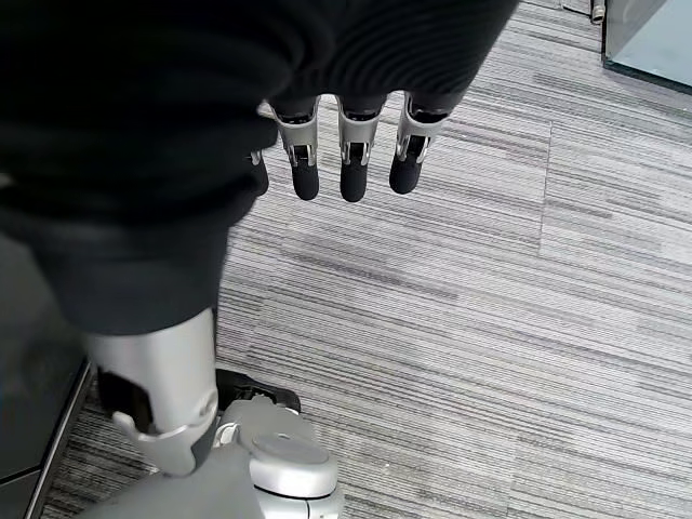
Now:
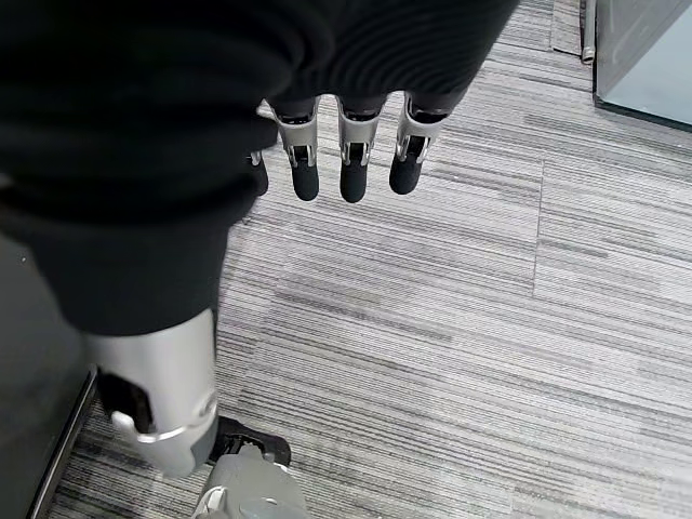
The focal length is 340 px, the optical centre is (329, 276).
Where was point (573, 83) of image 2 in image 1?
[582, 43]
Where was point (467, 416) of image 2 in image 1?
[472, 370]
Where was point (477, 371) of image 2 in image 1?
[482, 328]
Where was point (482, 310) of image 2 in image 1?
[488, 269]
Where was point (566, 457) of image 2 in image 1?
[567, 409]
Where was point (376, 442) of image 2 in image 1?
[383, 395]
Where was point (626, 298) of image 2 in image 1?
[628, 258]
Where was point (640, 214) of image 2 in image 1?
[644, 176]
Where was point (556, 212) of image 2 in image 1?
[563, 173]
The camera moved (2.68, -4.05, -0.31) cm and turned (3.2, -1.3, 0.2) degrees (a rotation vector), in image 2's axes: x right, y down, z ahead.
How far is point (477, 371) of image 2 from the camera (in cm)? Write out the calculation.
Match in image 1: (482, 328)
Lens distortion: small
With the camera's turn undone = (482, 328) rotated by (-3.2, 1.3, -0.2) degrees = (493, 348)
Shift in y = 348 − 371 = -23 px
Pixels from centre = 348 − 276 = 72 px
Depth = (focal length × move down − pixels from centre × move ahead) ÷ shift = (340 × (-4.05) − 72 × (-0.31)) ÷ (-23) = (-1377 − (-22.32)) ÷ (-23) = -1354.68 ÷ (-23) = 58.9 cm
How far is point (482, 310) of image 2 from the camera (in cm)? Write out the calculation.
Match in image 1: (488, 269)
Lens distortion: small
With the camera's turn undone = (488, 269) rotated by (-3.2, 1.3, -0.2) degrees = (498, 287)
Shift in y = 287 − 310 = -23 px
Pixels from centre = 287 − 276 = 11 px
Depth = (focal length × move down − pixels from centre × move ahead) ÷ shift = (340 × (-4.05) − 11 × (-0.31)) ÷ (-23) = (-1377 − (-3.41)) ÷ (-23) = -1373.59 ÷ (-23) = 59.7 cm
